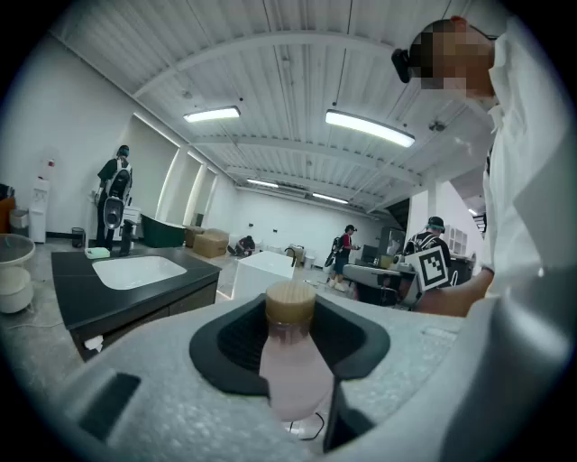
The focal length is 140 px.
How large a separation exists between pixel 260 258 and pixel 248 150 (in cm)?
281.3

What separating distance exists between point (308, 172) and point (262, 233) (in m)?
2.933

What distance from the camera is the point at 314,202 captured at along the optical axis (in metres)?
5.066

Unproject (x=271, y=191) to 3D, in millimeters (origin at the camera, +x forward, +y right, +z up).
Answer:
(5188, -667, 1420)

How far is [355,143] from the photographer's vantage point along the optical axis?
212.3 centimetres

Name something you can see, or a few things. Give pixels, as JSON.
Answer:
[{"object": "pale pink bottle", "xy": [290, 366]}]

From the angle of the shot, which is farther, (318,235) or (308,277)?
(318,235)

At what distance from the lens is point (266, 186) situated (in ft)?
16.979

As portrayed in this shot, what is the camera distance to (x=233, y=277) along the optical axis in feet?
8.243

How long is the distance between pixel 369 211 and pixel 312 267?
3061 millimetres

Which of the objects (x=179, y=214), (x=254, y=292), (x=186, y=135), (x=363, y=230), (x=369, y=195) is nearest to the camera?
(x=254, y=292)

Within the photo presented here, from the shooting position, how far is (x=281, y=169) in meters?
4.003

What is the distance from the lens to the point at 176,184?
3048mm

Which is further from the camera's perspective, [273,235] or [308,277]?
[273,235]

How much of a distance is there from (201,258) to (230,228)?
2.785m

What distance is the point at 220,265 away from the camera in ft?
9.435

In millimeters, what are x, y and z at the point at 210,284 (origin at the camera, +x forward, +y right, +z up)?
(724, -473, -342)

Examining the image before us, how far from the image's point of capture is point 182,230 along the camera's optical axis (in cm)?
305.3
